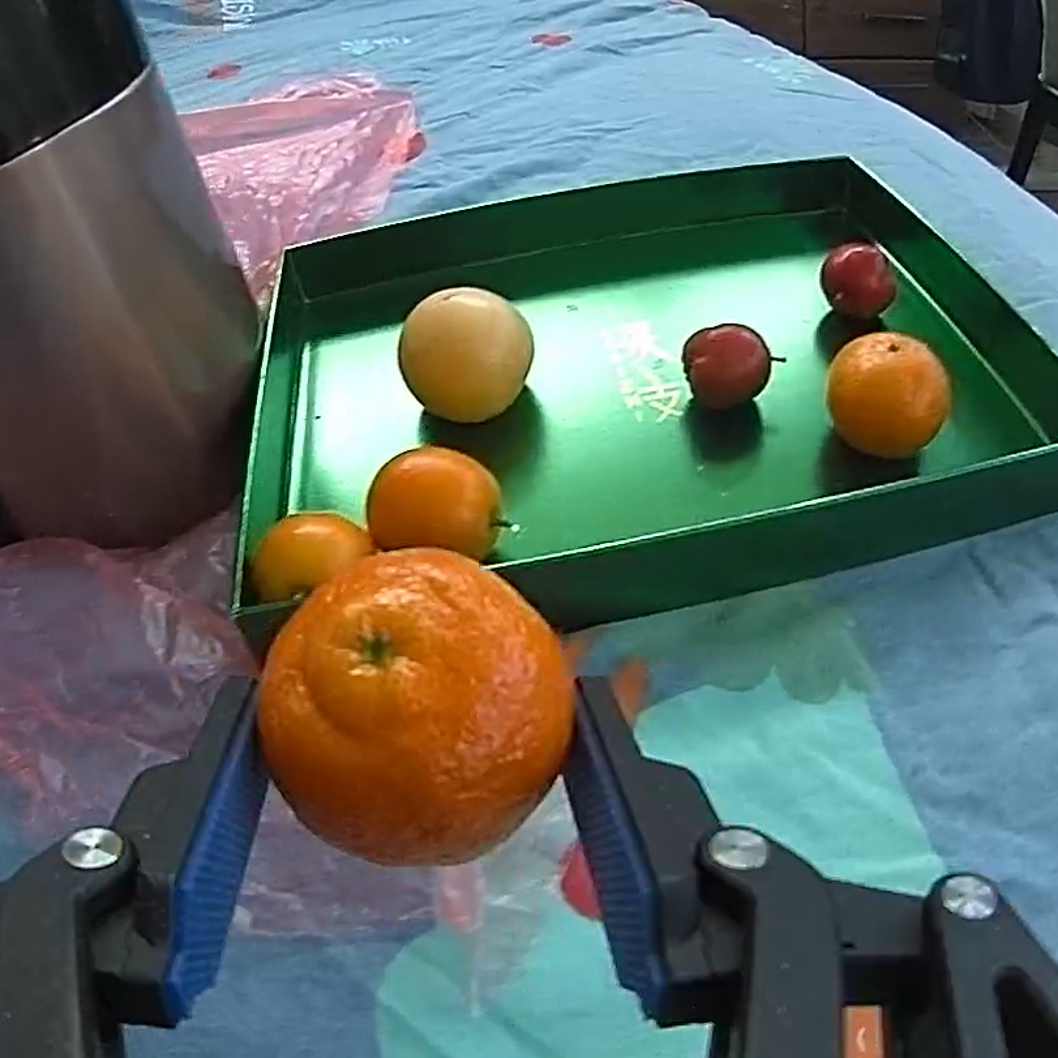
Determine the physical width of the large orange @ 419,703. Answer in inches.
1.6 in.
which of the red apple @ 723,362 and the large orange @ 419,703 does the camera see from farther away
The red apple.
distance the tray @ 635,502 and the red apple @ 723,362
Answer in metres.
0.061 m.
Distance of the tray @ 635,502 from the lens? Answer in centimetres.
25.8 cm.
